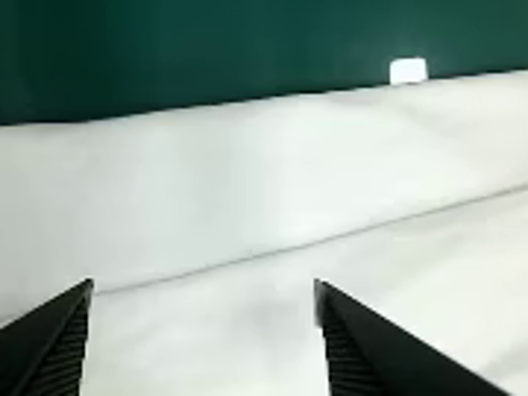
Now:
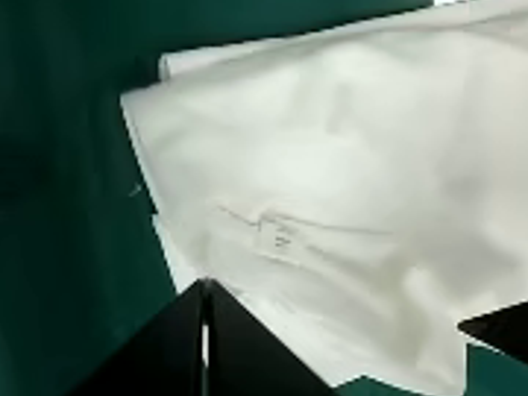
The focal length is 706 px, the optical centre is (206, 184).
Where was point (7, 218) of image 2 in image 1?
out of view
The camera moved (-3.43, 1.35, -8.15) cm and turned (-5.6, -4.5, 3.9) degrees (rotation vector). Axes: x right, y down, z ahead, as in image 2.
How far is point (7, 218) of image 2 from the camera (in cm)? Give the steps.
Match in image 1: out of view, so can't triangulate
Depth by eye ~ 33.0 cm
